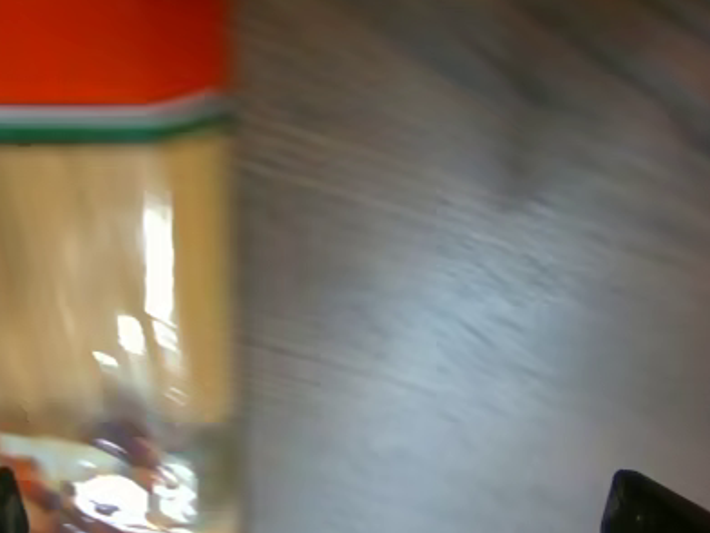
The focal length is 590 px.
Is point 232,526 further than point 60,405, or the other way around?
point 232,526

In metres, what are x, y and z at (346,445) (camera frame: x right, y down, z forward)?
(-0.002, 0.049, 0.162)

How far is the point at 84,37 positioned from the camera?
2.92 inches

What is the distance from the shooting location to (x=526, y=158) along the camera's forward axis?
4.47 inches

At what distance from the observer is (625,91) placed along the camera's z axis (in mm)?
106

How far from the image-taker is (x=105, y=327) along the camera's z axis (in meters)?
0.104

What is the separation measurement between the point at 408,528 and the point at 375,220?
11.0cm

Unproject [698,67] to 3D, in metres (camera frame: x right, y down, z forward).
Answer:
(0.058, -0.033, 0.103)

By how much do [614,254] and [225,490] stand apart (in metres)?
0.106

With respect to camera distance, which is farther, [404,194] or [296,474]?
[296,474]

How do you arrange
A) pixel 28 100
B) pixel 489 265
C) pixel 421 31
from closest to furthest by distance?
1. pixel 28 100
2. pixel 421 31
3. pixel 489 265

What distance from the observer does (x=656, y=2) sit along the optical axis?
98 millimetres

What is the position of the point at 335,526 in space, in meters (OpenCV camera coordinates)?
(-0.006, 0.083, 0.184)

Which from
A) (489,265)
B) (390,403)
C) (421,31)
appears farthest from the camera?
(390,403)

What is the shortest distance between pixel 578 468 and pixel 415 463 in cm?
4.4

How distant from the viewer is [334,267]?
129mm

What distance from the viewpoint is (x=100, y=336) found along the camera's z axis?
10.4 centimetres

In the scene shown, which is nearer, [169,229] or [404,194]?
[169,229]

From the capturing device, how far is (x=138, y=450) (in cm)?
12.4

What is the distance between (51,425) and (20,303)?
0.032 meters

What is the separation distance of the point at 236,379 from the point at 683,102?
4.46 inches

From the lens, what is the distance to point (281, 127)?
11.1cm

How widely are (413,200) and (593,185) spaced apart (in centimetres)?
3.4
